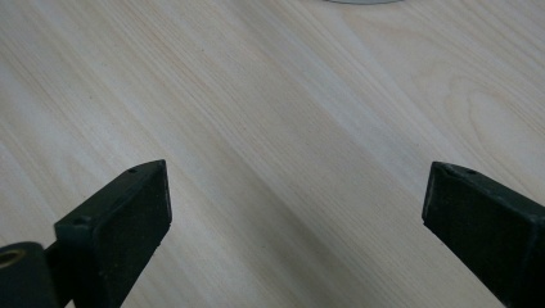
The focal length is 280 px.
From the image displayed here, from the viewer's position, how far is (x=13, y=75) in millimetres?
162

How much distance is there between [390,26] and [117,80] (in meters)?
0.164

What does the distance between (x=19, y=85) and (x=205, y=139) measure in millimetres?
114

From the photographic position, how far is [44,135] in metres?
0.156

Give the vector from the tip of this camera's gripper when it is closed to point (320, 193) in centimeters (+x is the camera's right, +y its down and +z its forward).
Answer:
(1.7, 1.5, 3.7)

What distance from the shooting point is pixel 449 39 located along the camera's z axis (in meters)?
0.165

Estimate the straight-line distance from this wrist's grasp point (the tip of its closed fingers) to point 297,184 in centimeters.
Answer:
3.9

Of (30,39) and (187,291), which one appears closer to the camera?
(187,291)

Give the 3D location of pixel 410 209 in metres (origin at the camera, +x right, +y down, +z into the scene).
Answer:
(0.073, 0.030, 0.148)

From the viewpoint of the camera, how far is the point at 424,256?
14.3 cm

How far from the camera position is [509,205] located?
6.1 cm

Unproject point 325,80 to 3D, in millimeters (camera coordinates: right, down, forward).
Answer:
(31, -42, 161)

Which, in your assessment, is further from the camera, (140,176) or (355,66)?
(355,66)

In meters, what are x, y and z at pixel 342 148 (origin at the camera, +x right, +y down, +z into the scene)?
(0.039, -0.003, 0.154)

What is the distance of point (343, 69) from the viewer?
0.531 feet

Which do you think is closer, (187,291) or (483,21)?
(187,291)

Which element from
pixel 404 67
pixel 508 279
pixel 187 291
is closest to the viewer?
pixel 508 279

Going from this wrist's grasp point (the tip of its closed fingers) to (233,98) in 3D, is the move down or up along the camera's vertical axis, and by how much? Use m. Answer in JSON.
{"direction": "up", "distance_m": 0.038}

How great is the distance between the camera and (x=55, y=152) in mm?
154

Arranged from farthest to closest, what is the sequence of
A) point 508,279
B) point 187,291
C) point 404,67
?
1. point 404,67
2. point 187,291
3. point 508,279

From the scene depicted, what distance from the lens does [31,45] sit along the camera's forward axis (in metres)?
0.166

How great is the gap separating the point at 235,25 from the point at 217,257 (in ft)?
0.437

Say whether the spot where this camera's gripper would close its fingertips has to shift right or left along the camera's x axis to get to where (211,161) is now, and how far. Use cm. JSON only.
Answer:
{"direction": "left", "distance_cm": 4.2}

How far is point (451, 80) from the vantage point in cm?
16.0

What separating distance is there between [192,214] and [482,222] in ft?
0.407

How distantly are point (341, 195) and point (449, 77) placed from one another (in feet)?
0.309
